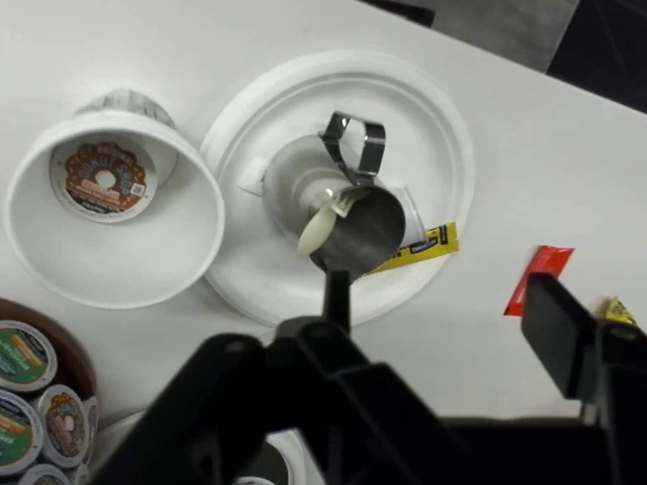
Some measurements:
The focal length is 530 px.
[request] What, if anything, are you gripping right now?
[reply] Nothing
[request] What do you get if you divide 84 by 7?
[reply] Dividing 84 by 7 gives 12.
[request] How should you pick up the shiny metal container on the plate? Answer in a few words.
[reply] By its handle, keeping it upright
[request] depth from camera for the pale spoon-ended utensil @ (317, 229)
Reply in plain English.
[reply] 27.6 cm or so.
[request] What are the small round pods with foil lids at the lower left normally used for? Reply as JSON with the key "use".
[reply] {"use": "brewing a single cup of coffee in a pod machine"}
